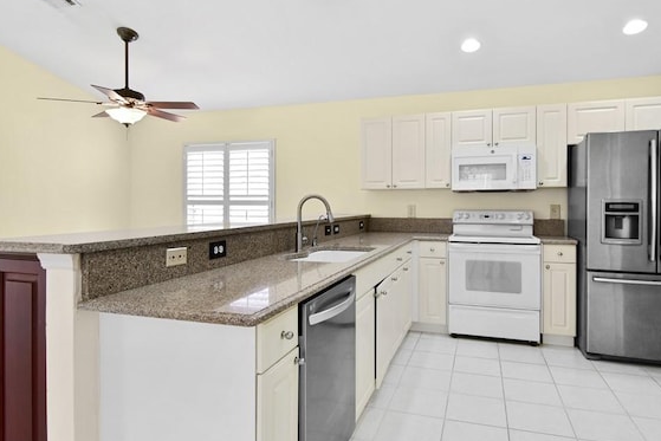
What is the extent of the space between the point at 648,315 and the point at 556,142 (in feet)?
5.22

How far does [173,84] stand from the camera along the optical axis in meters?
4.65

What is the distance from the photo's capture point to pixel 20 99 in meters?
4.24

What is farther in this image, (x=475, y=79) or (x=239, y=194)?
(x=239, y=194)

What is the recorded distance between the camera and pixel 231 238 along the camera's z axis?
79.4 inches

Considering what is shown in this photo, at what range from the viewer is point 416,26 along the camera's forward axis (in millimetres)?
3219

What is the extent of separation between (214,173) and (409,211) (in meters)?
2.64

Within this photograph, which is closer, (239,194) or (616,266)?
(616,266)

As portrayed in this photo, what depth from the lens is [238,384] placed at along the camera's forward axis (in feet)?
3.63

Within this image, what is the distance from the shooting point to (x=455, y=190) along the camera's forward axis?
3810 mm

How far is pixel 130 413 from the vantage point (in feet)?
4.12

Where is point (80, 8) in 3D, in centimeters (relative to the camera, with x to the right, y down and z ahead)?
(-213, -181, 347)

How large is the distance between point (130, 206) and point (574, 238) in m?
5.53

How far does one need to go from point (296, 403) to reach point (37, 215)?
4.45 meters

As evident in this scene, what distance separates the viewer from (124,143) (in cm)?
563

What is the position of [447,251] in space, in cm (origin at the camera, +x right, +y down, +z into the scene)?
(108, 28, 357)

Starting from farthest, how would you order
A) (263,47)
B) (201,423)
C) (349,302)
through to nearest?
(263,47)
(349,302)
(201,423)

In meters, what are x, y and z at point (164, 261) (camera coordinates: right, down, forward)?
(-0.66, 0.17, 1.60)

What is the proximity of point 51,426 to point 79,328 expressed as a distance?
34 centimetres

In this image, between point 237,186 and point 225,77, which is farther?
point 237,186

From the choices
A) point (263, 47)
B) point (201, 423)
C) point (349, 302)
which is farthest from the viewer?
point (263, 47)

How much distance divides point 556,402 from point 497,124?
2.40 metres

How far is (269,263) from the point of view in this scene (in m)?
2.07
